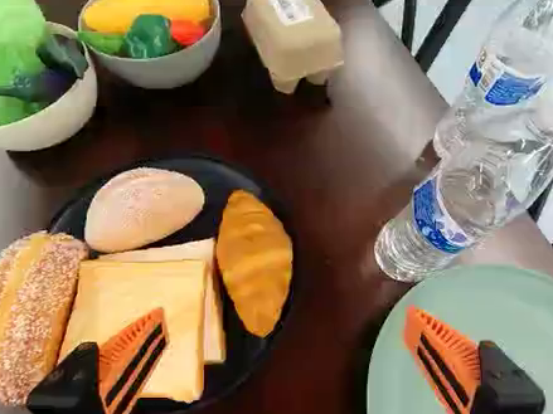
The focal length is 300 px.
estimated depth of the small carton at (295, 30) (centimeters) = 33.6
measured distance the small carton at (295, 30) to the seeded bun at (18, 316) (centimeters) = 37.5
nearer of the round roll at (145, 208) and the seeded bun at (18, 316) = seeded bun
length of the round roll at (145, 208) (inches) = 4.1
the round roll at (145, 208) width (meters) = 0.066
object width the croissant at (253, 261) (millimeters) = 66
